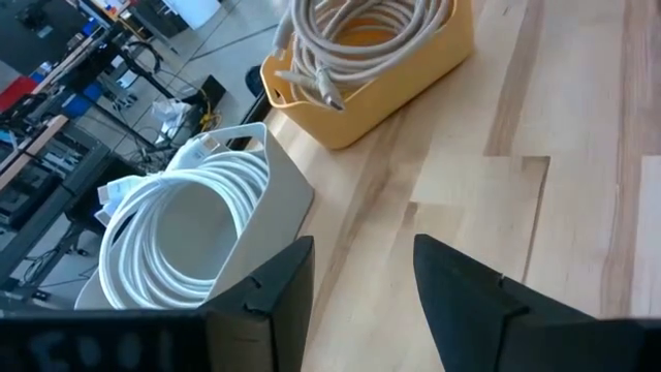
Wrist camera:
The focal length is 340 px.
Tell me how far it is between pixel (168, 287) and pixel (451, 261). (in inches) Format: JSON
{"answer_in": 10.8}
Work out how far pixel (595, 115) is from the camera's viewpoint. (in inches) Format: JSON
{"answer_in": 8.4}
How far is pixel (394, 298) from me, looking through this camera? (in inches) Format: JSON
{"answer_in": 8.6}
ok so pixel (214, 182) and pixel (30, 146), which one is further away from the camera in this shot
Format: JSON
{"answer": "pixel (30, 146)"}
